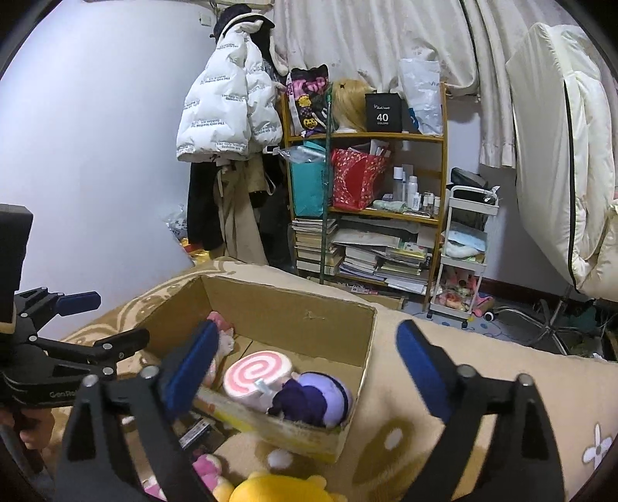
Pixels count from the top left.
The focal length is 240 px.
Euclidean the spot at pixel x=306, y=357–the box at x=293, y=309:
0.08 metres
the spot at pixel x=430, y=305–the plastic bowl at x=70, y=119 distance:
Not visible
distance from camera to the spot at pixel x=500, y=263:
0.93 metres
